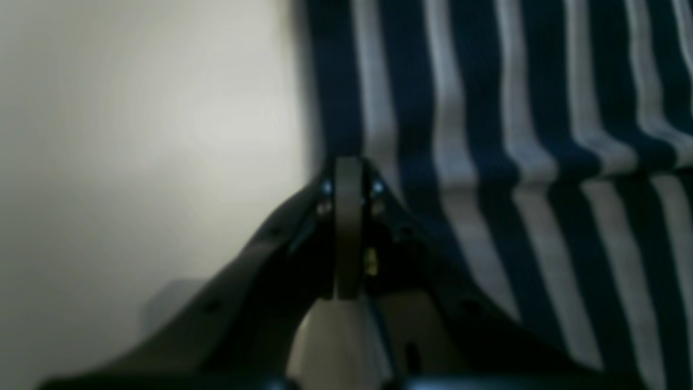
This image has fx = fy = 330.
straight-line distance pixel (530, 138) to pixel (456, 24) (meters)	0.055
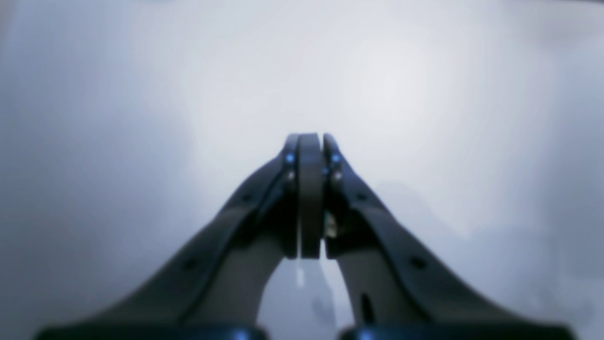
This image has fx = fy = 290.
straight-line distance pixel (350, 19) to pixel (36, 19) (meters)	0.250
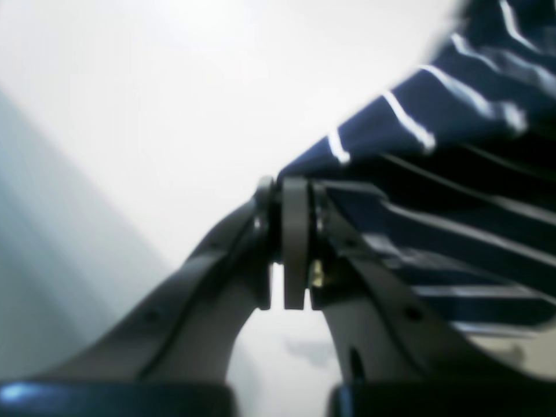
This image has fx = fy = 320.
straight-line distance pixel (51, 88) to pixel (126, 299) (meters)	0.286
